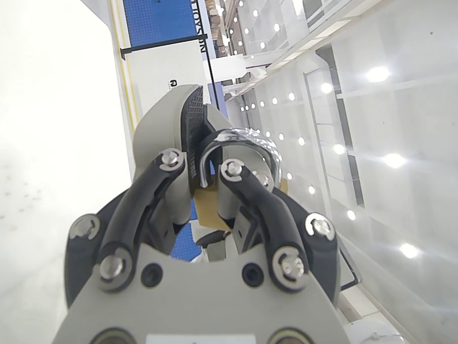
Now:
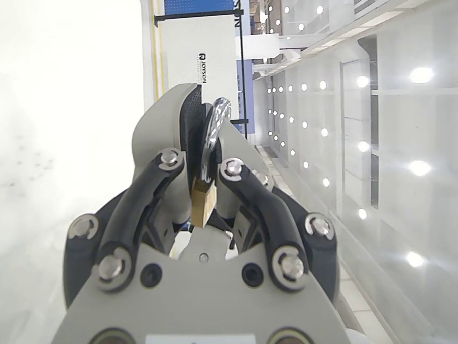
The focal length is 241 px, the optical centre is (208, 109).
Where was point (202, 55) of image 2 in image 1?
[173, 82]
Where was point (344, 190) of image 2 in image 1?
[329, 194]
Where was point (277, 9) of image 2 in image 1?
[237, 31]
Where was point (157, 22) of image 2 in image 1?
[124, 55]
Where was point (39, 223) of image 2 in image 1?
[33, 258]
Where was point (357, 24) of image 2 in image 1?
[313, 37]
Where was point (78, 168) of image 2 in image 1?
[66, 198]
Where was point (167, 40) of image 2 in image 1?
[136, 71]
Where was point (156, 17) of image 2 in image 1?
[122, 50]
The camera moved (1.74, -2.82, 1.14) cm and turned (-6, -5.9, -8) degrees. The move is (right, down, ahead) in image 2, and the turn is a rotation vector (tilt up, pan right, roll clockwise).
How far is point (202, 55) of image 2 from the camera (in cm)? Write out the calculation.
In image 1: (173, 82)
Lens distortion: small
With the camera's turn undone = (173, 82) rotated by (6, 5.9, 8) degrees = (203, 54)
Shift in x = 203 - 202 = 1 px, too small to triangulate
Estimated depth ~ 322.8 cm
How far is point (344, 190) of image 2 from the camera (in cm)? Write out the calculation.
In image 1: (329, 194)
Lens distortion: small
With the camera's turn undone = (329, 194) rotated by (6, 5.9, 8) degrees = (345, 188)
Shift in y = 188 - 190 = -2 px, too small to triangulate
Estimated depth ~ 599.3 cm
